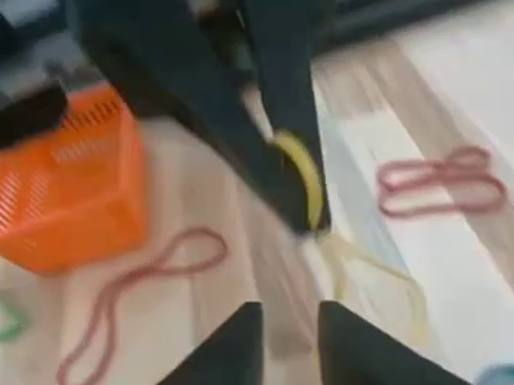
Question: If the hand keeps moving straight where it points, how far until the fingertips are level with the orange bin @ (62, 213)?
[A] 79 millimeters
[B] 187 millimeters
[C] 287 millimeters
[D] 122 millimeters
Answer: B

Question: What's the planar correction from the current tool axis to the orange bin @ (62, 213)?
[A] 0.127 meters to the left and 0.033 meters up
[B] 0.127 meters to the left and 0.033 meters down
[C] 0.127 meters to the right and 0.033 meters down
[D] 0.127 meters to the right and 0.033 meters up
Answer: B

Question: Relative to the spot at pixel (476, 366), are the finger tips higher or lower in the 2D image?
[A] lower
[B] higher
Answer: B

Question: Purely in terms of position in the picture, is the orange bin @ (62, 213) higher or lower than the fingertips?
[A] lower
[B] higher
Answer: B

